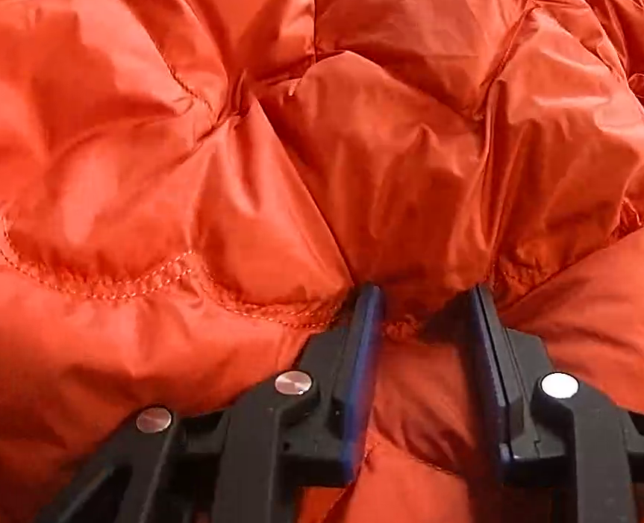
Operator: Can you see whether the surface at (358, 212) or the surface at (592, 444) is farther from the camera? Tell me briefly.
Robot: I'd go with the surface at (358, 212).
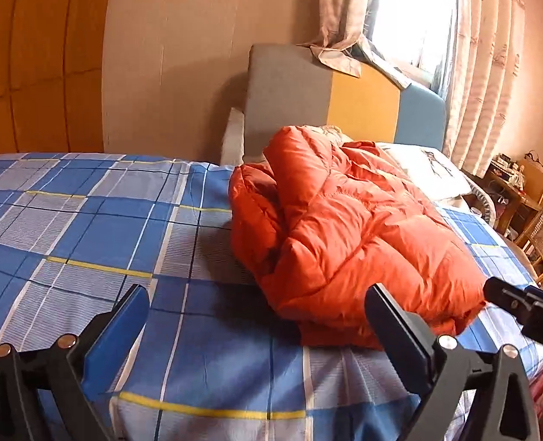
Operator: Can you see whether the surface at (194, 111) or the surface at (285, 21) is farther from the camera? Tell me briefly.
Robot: I'd go with the surface at (194, 111).
